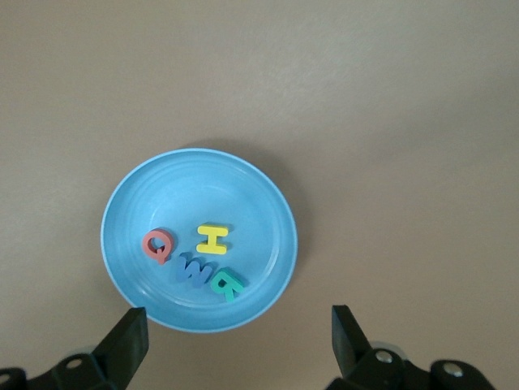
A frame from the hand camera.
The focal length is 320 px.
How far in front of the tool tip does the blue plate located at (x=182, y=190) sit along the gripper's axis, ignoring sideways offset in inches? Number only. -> 6.6
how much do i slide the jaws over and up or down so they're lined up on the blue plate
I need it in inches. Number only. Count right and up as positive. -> [-2.7, 1.8]
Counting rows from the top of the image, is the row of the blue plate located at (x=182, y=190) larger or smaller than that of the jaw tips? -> smaller
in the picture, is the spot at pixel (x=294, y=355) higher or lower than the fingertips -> lower
